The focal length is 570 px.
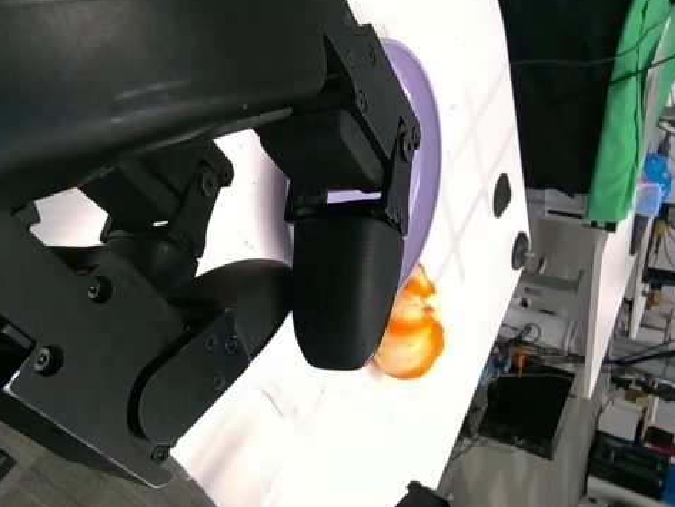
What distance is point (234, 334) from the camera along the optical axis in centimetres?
11.5

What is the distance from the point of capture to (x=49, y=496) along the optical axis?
1.047m

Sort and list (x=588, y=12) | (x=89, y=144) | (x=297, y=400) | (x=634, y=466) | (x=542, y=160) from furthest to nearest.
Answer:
(x=634, y=466), (x=542, y=160), (x=588, y=12), (x=297, y=400), (x=89, y=144)

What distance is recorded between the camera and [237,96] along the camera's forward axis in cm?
7.6

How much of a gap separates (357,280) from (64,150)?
7.6cm

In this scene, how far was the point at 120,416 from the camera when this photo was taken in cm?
9.1

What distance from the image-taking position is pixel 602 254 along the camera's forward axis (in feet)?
3.830

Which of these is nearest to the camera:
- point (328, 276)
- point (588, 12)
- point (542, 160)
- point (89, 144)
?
point (89, 144)

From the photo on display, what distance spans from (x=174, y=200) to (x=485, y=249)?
0.637 meters

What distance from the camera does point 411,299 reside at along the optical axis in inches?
19.31

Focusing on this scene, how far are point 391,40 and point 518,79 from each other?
0.625 m

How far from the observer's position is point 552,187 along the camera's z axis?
1071 mm

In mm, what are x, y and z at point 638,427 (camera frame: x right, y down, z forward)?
(2550, 1477, 4794)

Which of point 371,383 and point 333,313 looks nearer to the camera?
point 333,313

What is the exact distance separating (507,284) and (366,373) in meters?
0.407

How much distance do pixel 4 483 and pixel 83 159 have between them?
1133mm

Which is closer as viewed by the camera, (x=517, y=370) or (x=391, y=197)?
(x=391, y=197)

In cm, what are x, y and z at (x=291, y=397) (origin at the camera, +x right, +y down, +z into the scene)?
(-3.3, 10.4, 40.9)

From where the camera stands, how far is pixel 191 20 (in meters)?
0.069

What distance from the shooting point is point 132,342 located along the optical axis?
0.309 ft

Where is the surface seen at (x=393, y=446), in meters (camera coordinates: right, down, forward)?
(0.057, 0.198, 0.586)

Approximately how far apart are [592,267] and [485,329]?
1.789 ft

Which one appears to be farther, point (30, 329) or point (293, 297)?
point (293, 297)
